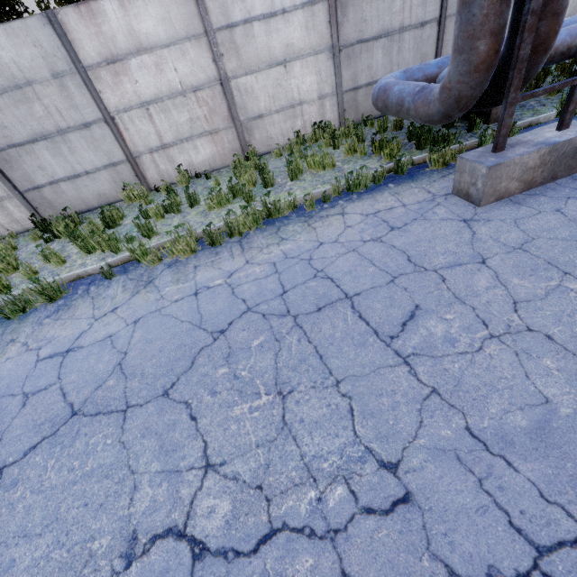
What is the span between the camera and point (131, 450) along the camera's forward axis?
255 cm

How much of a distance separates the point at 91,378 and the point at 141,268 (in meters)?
2.16

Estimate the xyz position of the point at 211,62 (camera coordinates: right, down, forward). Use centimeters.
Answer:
(-181, -529, 676)

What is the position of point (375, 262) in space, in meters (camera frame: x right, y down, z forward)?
(1.12, -0.33, 3.71)

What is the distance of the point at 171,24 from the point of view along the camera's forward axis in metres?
6.21

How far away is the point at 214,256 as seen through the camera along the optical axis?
4707mm

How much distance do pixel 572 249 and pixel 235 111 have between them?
743 centimetres

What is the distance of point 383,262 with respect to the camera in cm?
367

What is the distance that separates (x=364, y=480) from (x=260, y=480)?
2.50 feet

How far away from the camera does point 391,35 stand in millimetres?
7320

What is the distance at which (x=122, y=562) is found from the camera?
197 cm

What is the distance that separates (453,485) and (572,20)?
10.1 meters

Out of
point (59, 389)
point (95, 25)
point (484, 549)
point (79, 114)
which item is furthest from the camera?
point (79, 114)

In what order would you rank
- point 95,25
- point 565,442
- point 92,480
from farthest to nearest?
point 95,25, point 92,480, point 565,442

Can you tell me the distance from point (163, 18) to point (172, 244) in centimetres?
522

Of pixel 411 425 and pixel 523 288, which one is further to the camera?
pixel 523 288

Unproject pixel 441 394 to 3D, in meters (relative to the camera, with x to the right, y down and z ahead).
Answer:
(1.23, 0.85, 2.32)

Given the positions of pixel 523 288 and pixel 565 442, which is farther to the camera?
pixel 523 288

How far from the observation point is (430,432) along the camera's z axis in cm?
214

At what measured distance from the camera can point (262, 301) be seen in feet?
11.9

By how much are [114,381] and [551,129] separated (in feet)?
21.6

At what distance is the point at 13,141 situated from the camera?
6.66 metres
